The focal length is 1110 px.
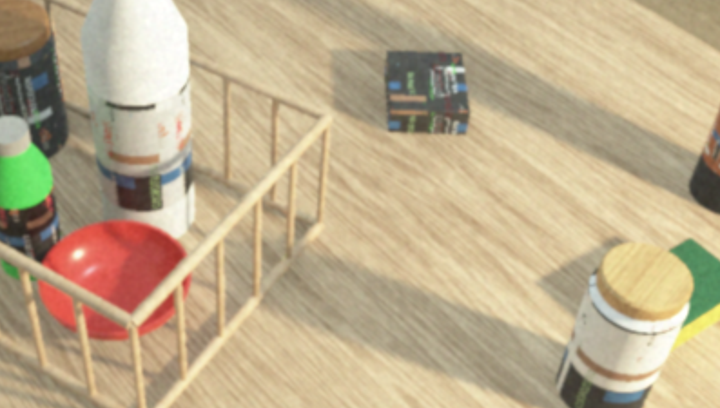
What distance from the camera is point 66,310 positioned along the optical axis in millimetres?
824

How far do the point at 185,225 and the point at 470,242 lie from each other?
23.4 centimetres

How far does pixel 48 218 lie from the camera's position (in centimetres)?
82.3

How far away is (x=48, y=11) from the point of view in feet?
3.034

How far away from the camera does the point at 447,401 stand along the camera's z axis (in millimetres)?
809

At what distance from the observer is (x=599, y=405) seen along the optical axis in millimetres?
785

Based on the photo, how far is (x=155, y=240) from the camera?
2.840 ft

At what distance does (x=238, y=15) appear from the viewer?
1.118 meters

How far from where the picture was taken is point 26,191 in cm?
79.0

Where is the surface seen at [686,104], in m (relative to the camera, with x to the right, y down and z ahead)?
(0.303, -0.093, 1.068)

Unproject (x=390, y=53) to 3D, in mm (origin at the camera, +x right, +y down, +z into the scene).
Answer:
(28, -141, 1046)
